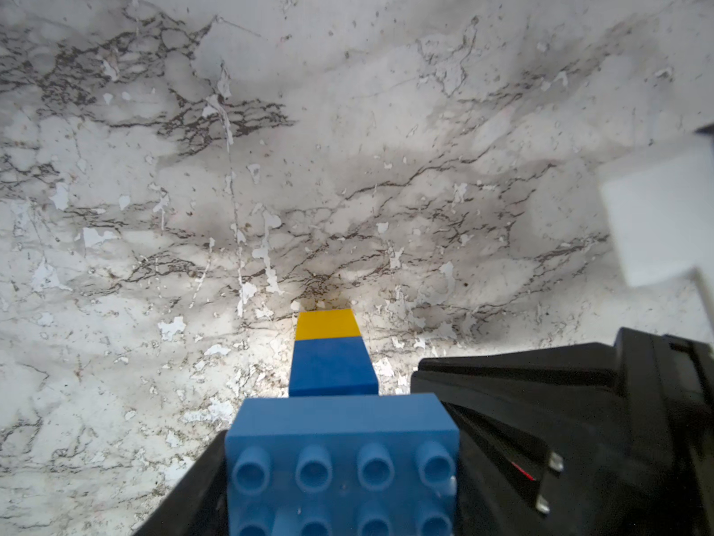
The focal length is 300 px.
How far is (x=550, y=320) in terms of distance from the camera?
203 millimetres

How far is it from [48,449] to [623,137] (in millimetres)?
387

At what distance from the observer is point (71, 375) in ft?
0.533

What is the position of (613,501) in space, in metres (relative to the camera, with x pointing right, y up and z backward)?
(0.072, -0.062, -0.089)

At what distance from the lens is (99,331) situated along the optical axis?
0.528 ft

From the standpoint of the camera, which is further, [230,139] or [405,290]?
[405,290]

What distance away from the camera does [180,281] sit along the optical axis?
0.163 metres

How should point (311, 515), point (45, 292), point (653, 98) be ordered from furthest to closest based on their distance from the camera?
point (653, 98) → point (45, 292) → point (311, 515)

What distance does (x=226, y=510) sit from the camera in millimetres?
74

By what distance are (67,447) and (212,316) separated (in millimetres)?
120

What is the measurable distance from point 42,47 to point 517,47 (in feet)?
0.795

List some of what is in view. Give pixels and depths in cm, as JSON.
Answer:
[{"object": "long light-blue brick", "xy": [342, 459], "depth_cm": 7.5}]

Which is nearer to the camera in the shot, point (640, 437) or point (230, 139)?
point (640, 437)

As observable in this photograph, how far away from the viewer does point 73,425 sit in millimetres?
167

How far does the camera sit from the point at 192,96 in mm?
150

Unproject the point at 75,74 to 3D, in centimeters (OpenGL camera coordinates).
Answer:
(-14.0, 9.0, -14.0)

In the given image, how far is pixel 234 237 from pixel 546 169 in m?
0.185

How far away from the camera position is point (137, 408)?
0.562ft
